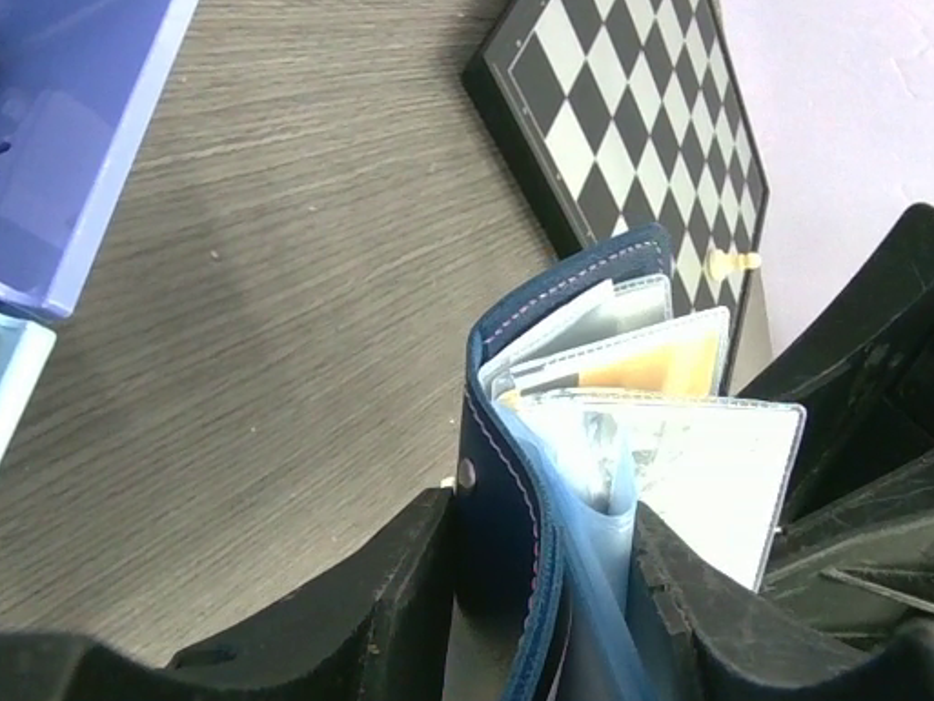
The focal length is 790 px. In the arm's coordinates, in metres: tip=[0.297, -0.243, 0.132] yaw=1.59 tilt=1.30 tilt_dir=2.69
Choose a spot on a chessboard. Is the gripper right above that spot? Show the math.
Chessboard: at (599, 84)
Going straight down, the gripper lands at: (155, 515)
Error right in the image ≈ 0.208 m
Error up in the image ≈ 0.228 m
Image right, in the arm's axes = (cos(yaw), sin(yaw)) = (cos(1.59), sin(1.59)) = (-0.019, 1.000)
Image up, in the arm's axes = (-sin(yaw), cos(yaw)) = (-1.000, -0.019)
Move = error right × image right + error up × image up = 0.208 × (-0.019, 1.000) + 0.228 × (-1.000, -0.019) = (-0.232, 0.204) m
Goal = tip + move = (0.297, -0.243) + (-0.232, 0.204) = (0.065, -0.039) m
Distance to move = √((-0.232)² + 0.204²) = 0.309 m
Lined up (within 0.02 m)? 0.309 ≥ 0.02, so no
